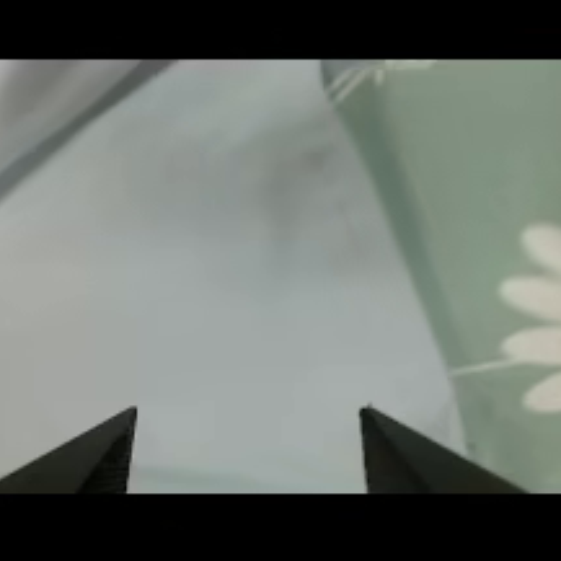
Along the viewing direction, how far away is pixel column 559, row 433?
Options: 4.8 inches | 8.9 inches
8.9 inches
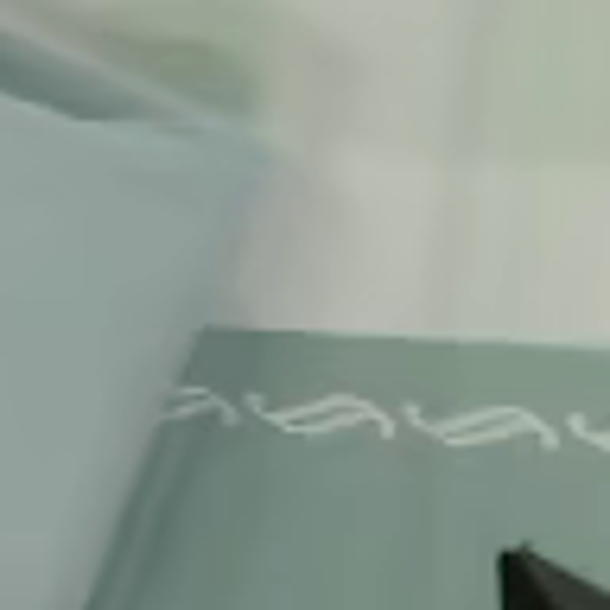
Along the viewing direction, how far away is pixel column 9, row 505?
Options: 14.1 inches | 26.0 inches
14.1 inches
